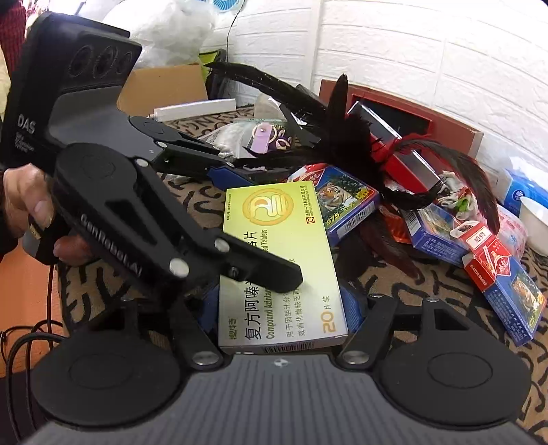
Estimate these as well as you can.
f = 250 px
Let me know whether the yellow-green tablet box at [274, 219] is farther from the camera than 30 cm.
no

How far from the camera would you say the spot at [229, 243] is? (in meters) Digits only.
0.112

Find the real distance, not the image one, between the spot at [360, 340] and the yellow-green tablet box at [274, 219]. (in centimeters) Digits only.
10.3

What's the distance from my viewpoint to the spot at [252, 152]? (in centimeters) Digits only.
26.0

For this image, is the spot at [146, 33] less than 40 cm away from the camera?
no

